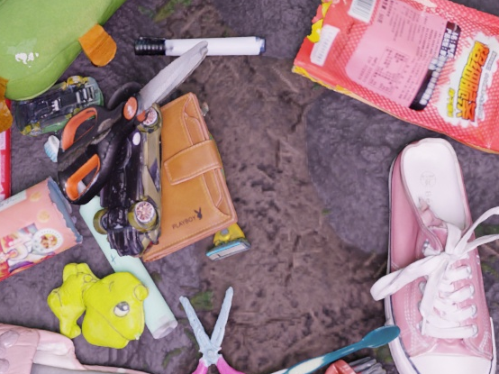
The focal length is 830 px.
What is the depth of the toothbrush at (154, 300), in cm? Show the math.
Opposite edges: (50, 136), (167, 333)
Physical size parallel to the image plane ≈ 21.6 cm
Size in the image = √((167 − 50)² + (333 − 136)²) = 229 px
Distance from the camera = focal length × physical size / size in the image = 830 × 21.6 / 229 = 78.3 cm
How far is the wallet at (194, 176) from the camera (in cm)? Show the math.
Opposite edges: (188, 92), (167, 255)
Physical size parallel to the image plane ≈ 15.2 cm
Size in the image = √((188 − 167)² + (255 − 92)²) = 164 px
Distance from the camera = focal length × physical size / size in the image = 830 × 15.2 / 164 = 76.9 cm
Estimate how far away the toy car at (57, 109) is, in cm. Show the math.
Opposite edges: (14, 126), (99, 86)
Physical size parallel to the image plane ≈ 9.2 cm
Size in the image = √((99 − 14)² + (126 − 86)²) = 94 px
Distance from the camera = focal length × physical size / size in the image = 830 × 9.2 / 94 = 81.2 cm
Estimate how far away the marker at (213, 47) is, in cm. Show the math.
Opposite edges: (133, 47), (265, 45)
Physical size parallel to the image plane ≈ 13.0 cm
Size in the image = √((265 − 133)² + (47 − 45)²) = 132 px
Distance from the camera = focal length × physical size / size in the image = 830 × 13.0 / 132 = 81.7 cm
